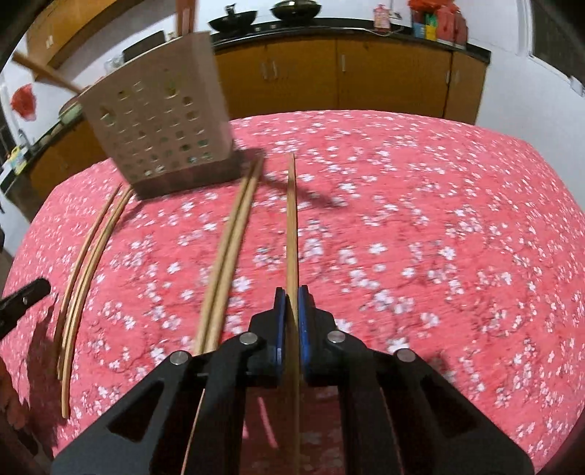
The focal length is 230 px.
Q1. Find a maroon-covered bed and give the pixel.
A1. no maroon-covered bed visible

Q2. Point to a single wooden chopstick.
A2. 291,226

